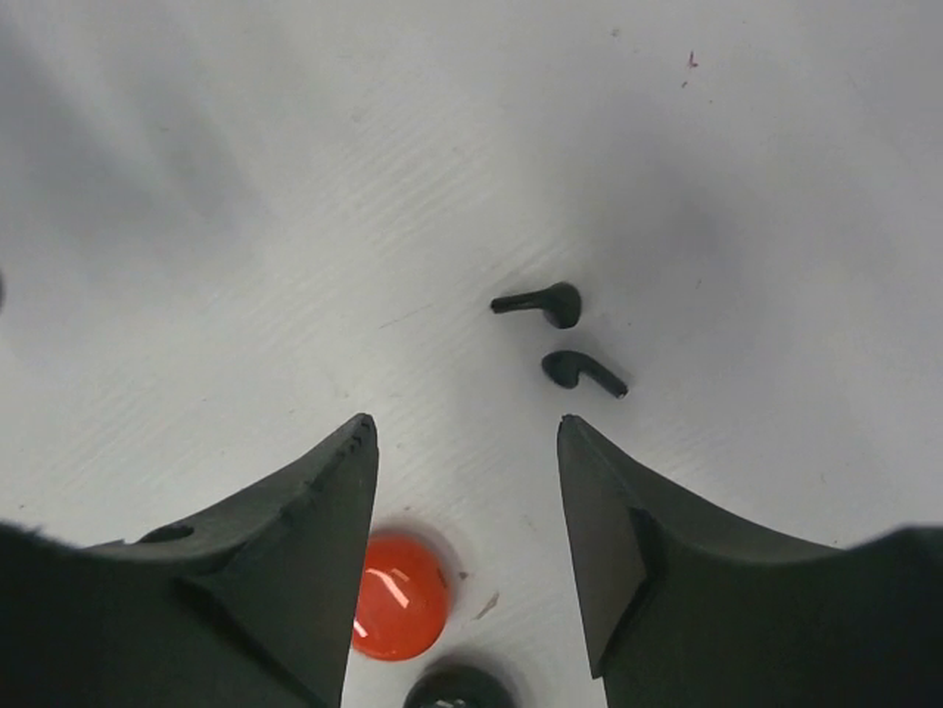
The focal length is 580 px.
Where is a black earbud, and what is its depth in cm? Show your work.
Pixel: (562, 303)
Opposite edges: (491, 305), (581, 305)
Size in pixels = 581 - 491 = 90 px
Real size ≈ 3.3 cm
Depth = focal length · real size / size in pixels = 580 · 3.3 / 90 = 21.3 cm
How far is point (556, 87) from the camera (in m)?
0.20
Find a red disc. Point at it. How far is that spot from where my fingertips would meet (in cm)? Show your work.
Where the fingertips would meet: at (468, 426), depth ≈ 14.9 cm
Red disc: at (401, 618), depth ≈ 22.0 cm
Ahead = object depth - fingertip depth = 22.0 - 14.9 = 7.1 cm
Right of the fingertips ≈ -2.6 cm
Down from the fingertips ≈ 8.3 cm
Straight-line distance = √(ahead² + right² + down²) = √(7.1² + (-2.6)² + 8.3²) = 11.2 cm
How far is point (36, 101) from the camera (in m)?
0.24
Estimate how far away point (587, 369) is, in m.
0.21
